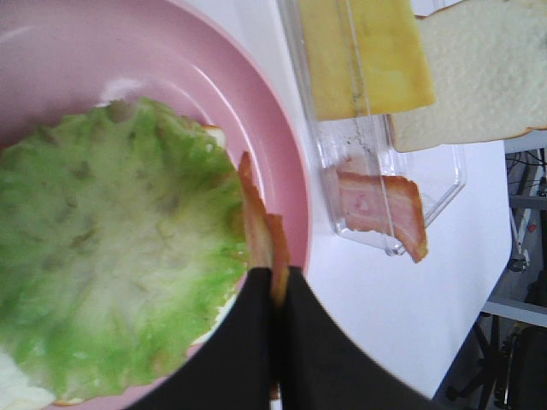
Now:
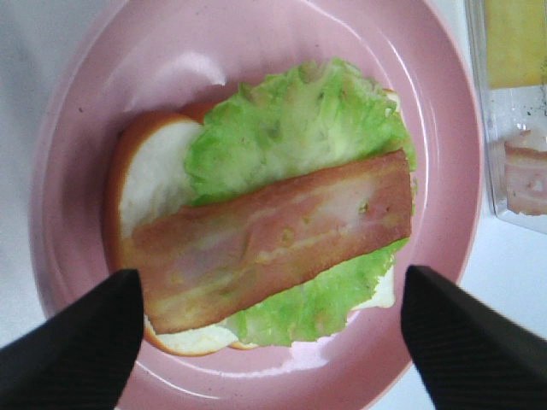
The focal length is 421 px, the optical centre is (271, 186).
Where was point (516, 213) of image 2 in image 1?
[352, 230]
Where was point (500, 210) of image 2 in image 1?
[341, 229]
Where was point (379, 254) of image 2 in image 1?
[219, 285]
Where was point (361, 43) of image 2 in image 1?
[184, 82]
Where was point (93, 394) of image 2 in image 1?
on the gripper
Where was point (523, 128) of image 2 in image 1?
[346, 155]
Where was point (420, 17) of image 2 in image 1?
[234, 60]
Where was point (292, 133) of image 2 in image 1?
[105, 173]
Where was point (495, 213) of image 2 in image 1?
[336, 232]
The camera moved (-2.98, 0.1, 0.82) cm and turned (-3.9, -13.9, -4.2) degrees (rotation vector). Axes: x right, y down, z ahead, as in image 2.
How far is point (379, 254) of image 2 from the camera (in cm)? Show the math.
In image 1: (219, 285)
Lens distortion: small
With the camera's turn undone = (219, 285) rotated by (3.9, 13.9, 4.2) degrees = (316, 255)
Disparity in x = 316 - 379 = -63 px
Pixels from centre = 316 - 271 = 45 px
Depth = (focal length * move right - pixels from centre * move ahead) / disparity = (421 * (-2.98) - 45 * 0.82) / (-63) = (-1254.58 - 36.9) / (-63) = -1291.48 / (-63) = 20.5 cm
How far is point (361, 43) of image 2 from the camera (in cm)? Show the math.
In image 1: (184, 82)
Lens distortion: small
With the camera's turn undone = (184, 82) rotated by (3.9, 13.9, 4.2) degrees = (296, 51)
Disparity in x = 296 - 361 = -65 px
Pixels from centre = 296 - 271 = 25 px
Depth = (focal length * move right - pixels from centre * move ahead) / disparity = (421 * (-2.98) - 25 * 0.82) / (-65) = (-1254.58 - 20.5) / (-65) = -1275.08 / (-65) = 19.6 cm
